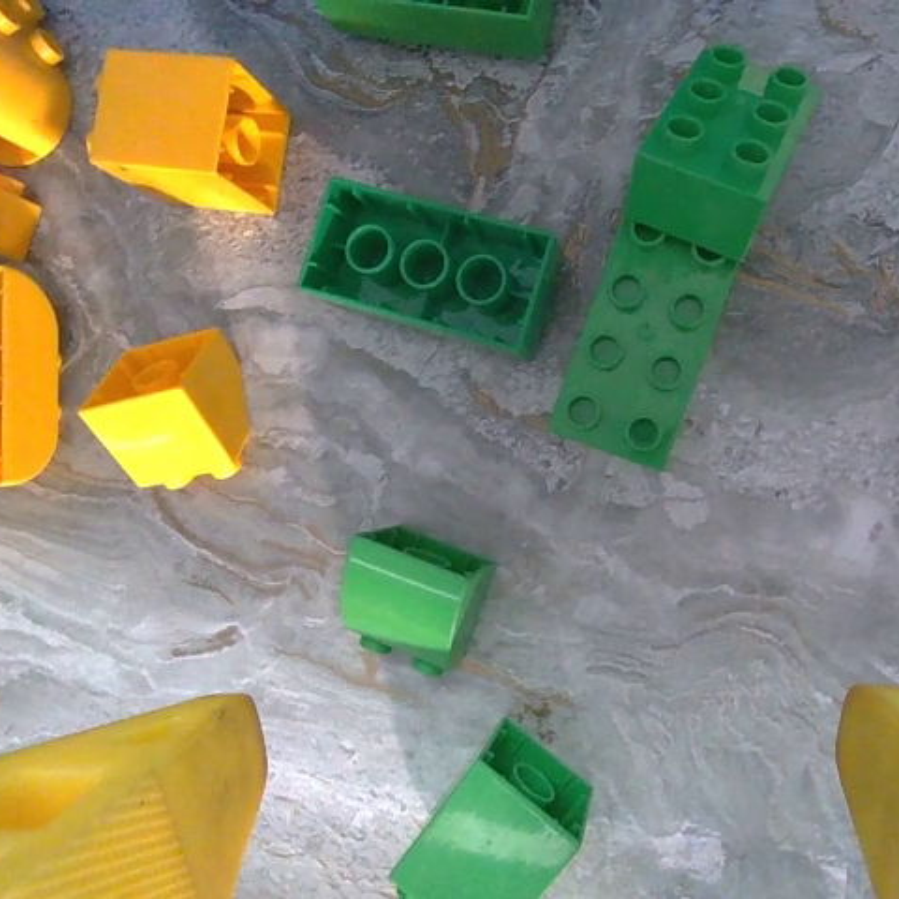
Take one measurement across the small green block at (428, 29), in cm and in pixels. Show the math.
True span ≈ 6.3 cm
Edge pixels: (339, 29), (551, 29)
Span in pixels = 551 − 339 = 212 px
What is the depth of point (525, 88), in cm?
21.0
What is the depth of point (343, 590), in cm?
18.5
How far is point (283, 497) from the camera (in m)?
0.22
